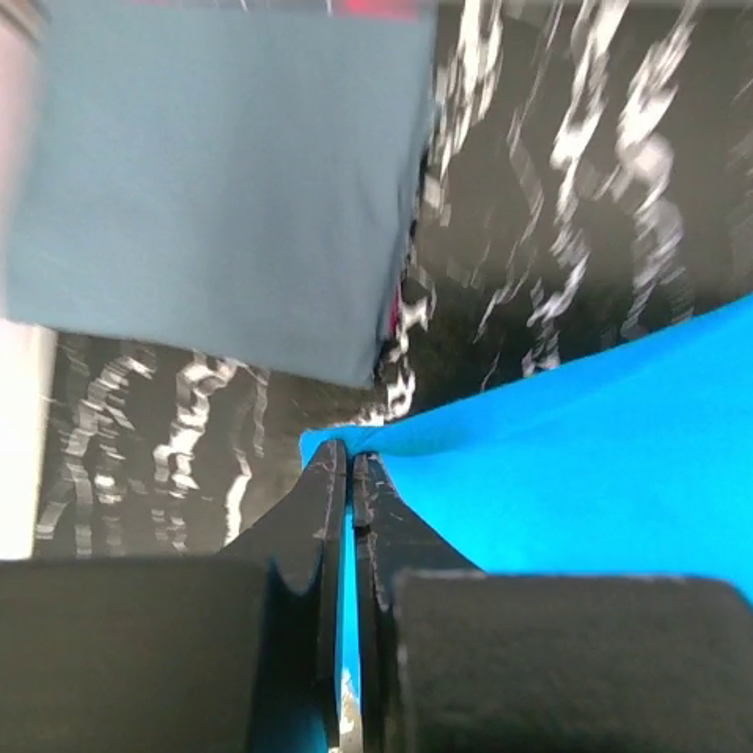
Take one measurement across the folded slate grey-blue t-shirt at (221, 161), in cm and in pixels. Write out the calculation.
Real span ≈ 24.5 cm
Opposite edges: (31, 125), (416, 198)
Span in the image = sqrt((416 - 31)^2 + (198 - 125)^2) = 392 px
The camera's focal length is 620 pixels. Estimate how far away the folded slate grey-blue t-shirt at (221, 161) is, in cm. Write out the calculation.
Depth = focal length * real span / span in the image = 620 * 24.5 / 392 = 38.8 cm
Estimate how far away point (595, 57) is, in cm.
37.4
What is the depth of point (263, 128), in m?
0.35
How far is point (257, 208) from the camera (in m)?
0.35
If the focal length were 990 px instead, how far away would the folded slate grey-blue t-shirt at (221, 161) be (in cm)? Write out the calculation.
Depth = focal length * real span / span in the image = 990 * 24.5 / 392 = 61.9 cm
